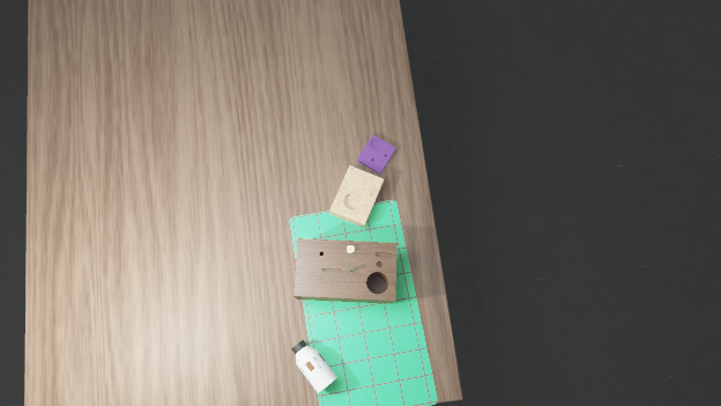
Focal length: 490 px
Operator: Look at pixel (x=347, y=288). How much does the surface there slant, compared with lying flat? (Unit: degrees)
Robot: 0
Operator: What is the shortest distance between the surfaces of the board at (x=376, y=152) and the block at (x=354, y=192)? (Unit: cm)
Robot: 1.6
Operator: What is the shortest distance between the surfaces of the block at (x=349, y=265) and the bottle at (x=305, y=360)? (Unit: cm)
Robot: 8.0
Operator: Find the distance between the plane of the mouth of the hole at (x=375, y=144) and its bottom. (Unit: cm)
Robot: 0.4
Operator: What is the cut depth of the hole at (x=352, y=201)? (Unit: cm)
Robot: 0.7
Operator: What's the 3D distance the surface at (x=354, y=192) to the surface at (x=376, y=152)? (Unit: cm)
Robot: 11.2
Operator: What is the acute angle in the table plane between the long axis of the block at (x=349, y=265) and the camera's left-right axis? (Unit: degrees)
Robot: 2
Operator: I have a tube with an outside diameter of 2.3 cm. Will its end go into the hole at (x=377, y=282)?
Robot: Yep.
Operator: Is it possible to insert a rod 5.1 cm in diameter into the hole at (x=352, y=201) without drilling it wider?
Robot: Nope.
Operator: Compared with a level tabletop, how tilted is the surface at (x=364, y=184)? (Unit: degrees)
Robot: 0
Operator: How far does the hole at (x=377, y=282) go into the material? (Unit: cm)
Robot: 7.0
